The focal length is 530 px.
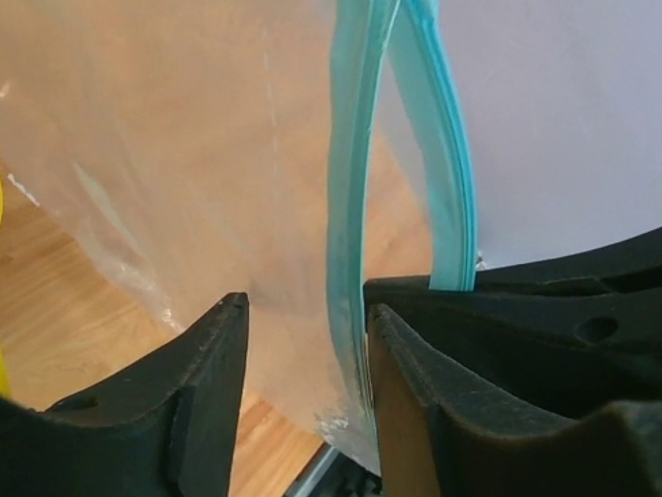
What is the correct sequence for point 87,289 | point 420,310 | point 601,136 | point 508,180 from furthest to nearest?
point 508,180
point 601,136
point 87,289
point 420,310

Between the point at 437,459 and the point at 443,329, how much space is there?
9.8 cm

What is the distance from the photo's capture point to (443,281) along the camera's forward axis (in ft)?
0.532

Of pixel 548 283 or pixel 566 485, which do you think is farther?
pixel 548 283

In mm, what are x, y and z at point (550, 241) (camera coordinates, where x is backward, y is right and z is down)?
(-643, 262, -8)

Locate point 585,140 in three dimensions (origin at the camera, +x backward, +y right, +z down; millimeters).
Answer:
(-562, 266, -114)

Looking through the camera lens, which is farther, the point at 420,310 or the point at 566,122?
the point at 566,122

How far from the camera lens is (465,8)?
561 millimetres

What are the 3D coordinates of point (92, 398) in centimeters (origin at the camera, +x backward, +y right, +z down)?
(-7.6, -3.5, 2.2)

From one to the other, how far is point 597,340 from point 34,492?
127 millimetres

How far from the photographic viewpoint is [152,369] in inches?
3.61

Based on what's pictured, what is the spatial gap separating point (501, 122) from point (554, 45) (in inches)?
3.81

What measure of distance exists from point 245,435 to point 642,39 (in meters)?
0.493

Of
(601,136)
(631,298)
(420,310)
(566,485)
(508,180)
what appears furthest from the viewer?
(508,180)

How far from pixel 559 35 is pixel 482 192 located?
0.198 meters

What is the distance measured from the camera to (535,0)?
521 mm

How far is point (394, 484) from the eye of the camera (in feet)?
0.315

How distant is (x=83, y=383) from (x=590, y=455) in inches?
13.80

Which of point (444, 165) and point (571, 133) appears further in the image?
point (571, 133)

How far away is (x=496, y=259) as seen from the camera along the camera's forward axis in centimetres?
69.9

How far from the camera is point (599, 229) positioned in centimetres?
60.1

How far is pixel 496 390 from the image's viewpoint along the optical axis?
8.8 centimetres

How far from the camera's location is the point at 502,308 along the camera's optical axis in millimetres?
148
